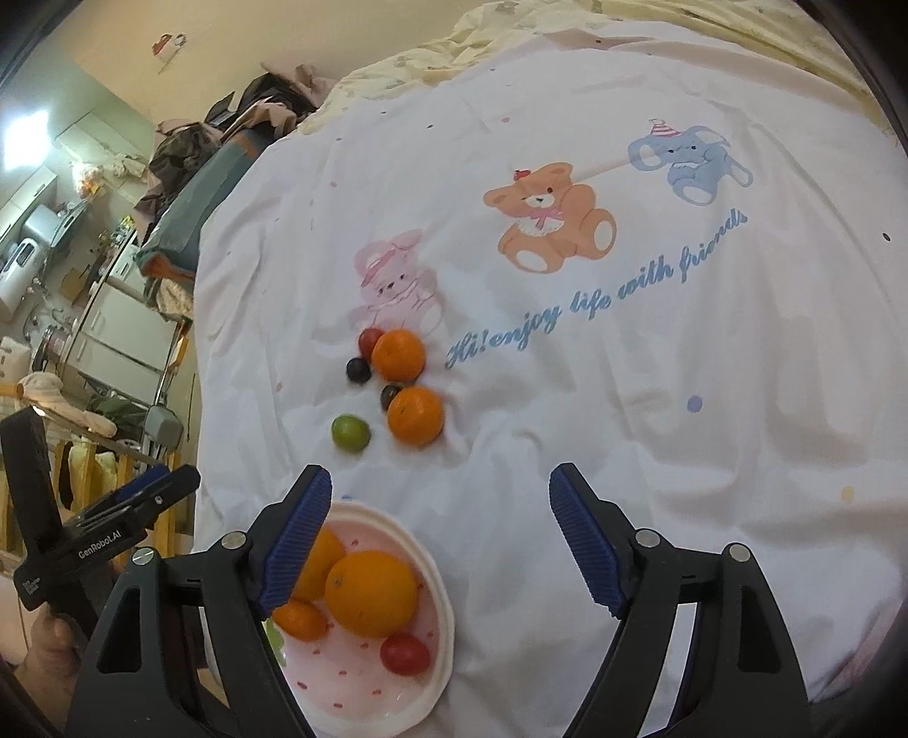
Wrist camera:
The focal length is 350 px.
Input: Which is closer to the camera if you compare the green fruit and the red tomato?
Output: The red tomato
Input: Could you tell me whether the green fruit would fit into a gap 59 millimetres wide?
Output: Yes
Input: What's the spatial distance between the pink-and-white plate at pixel (x=437, y=619) and the red tomato at pixel (x=404, y=654)? [millimetres] No need to be exact. Say it as you would aloud.
Output: Thirty-four millimetres
